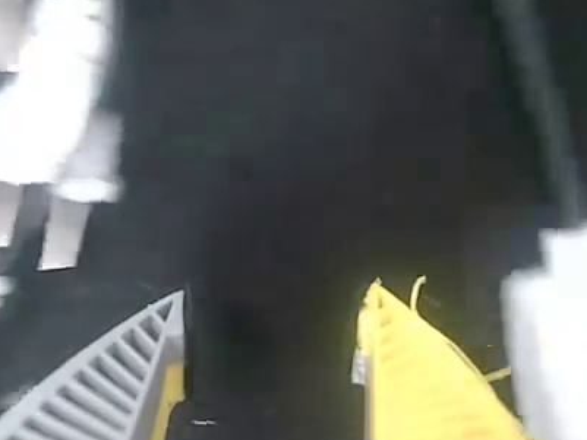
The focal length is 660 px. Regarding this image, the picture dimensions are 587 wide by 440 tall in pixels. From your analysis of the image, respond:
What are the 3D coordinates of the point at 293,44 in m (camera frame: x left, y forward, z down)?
(0.000, 0.135, -0.036)

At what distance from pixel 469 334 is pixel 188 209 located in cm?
6.6

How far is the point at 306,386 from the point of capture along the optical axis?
14.3cm

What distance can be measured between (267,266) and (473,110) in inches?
2.12

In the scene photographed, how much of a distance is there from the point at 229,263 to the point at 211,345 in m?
0.018

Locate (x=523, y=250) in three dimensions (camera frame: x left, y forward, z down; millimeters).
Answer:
(-49, 144, 7)

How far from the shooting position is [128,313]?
0.451 ft

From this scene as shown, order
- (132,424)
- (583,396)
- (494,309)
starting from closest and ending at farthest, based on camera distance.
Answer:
1. (132,424)
2. (583,396)
3. (494,309)

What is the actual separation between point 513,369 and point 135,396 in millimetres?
80

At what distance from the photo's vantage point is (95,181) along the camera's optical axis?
12.9 centimetres

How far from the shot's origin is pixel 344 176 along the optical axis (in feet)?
0.457

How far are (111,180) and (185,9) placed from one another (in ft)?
0.123

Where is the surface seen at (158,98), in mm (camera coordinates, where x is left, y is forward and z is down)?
(27, 134, -25)

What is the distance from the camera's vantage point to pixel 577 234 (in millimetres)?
138

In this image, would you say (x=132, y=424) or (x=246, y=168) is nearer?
(x=132, y=424)

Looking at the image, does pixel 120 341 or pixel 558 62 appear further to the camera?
pixel 558 62

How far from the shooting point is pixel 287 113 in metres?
0.137

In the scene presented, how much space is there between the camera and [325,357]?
0.469 ft

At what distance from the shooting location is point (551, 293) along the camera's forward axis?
13.0cm

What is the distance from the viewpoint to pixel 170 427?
141mm

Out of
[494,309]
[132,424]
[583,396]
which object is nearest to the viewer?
[132,424]

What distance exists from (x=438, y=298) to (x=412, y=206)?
21mm

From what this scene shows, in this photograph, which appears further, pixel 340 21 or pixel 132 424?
pixel 340 21
